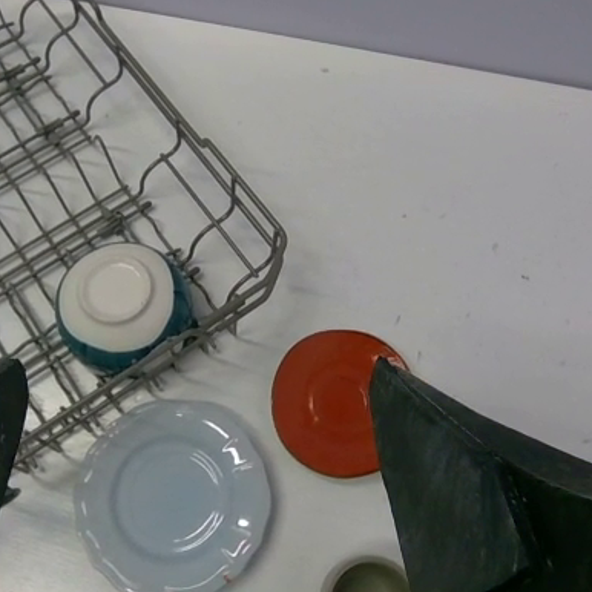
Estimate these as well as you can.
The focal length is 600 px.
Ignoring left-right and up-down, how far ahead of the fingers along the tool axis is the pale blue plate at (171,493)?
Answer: 4 inches
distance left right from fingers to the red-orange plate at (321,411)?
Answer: right by 4 inches
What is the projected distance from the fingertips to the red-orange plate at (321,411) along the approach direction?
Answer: 6 inches
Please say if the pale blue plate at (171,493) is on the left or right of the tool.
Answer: left
